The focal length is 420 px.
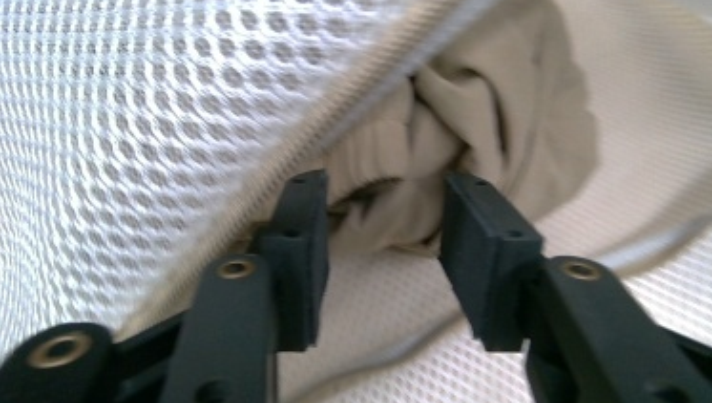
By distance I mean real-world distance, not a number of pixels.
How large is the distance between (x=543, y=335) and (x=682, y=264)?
0.487ft

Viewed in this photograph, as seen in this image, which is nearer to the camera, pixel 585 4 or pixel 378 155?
pixel 378 155

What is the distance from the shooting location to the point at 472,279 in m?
0.082

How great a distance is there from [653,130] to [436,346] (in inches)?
6.04

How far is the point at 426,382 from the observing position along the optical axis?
0.149 meters

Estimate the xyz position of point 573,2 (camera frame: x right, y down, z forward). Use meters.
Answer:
(0.125, -0.114, 0.237)

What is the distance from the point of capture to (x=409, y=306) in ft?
0.517

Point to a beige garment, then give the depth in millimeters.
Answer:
(468, 111), 103 millimeters

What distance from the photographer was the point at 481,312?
78 mm

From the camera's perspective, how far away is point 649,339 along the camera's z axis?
5.4cm

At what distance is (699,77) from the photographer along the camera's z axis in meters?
0.215

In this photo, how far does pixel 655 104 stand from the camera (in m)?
0.208

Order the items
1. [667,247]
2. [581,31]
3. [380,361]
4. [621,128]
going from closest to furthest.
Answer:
1. [380,361]
2. [667,247]
3. [621,128]
4. [581,31]

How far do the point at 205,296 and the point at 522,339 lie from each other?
0.186 ft

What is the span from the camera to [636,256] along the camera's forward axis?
17.1 cm

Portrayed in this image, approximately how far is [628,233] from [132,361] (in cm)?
18.9

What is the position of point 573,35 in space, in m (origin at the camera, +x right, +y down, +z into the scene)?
(0.120, -0.092, 0.227)

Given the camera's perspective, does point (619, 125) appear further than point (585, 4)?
No
